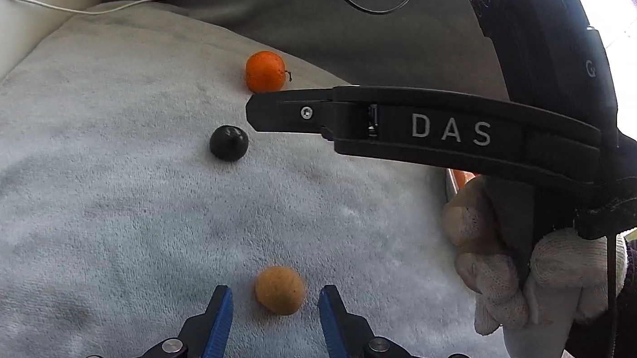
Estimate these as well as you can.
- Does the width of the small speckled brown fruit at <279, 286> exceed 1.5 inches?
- No
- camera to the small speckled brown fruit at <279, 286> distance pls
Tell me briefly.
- Maybe 5 inches.
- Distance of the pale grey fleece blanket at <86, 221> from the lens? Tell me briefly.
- I'd estimate 5 inches.
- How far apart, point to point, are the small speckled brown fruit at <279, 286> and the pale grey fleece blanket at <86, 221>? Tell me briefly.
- Somewhere around 4 inches.
